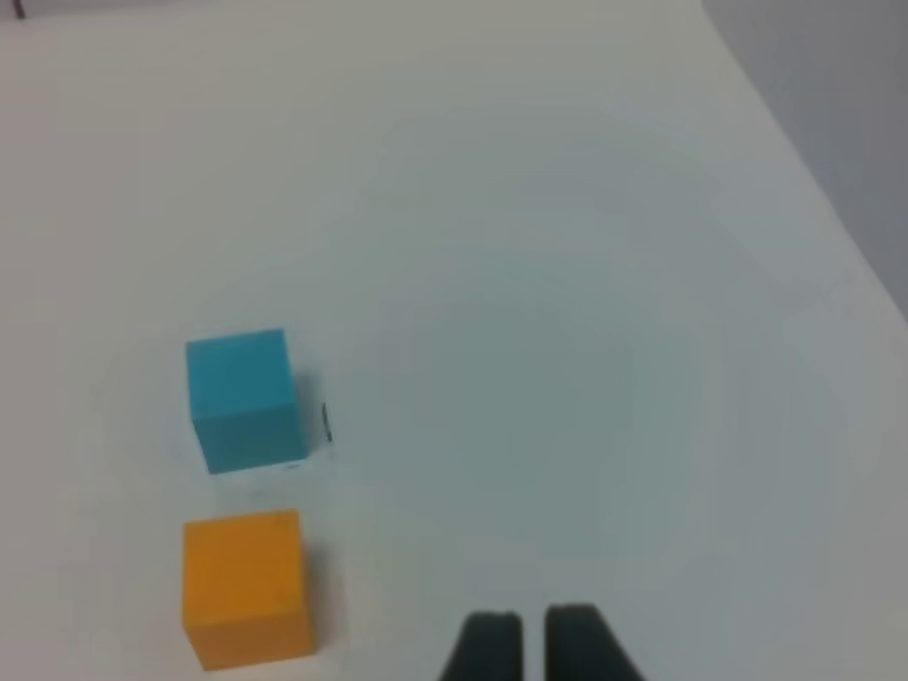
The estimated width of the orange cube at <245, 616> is 4cm.
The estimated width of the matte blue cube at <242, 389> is 4cm.
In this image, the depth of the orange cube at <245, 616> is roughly 35cm.
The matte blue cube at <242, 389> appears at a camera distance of 40cm.
